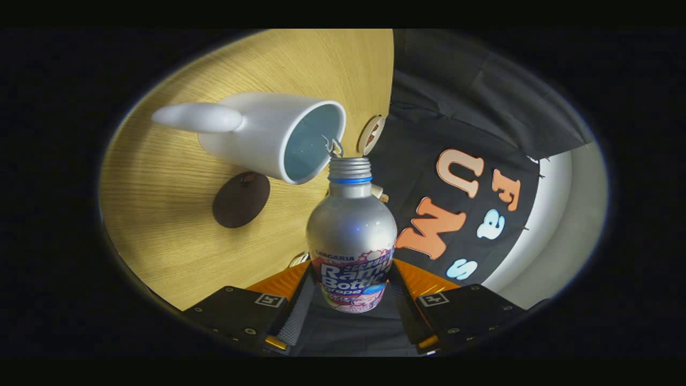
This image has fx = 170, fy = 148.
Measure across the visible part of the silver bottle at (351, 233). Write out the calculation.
Real size: about 6.0 cm
Opposite edges: (306, 226), (394, 241)
Size in pixels = sqrt((394 - 306)^2 + (241 - 226)^2) = 89 px
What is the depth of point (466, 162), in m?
0.739
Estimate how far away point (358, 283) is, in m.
0.109
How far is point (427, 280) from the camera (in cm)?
9.2
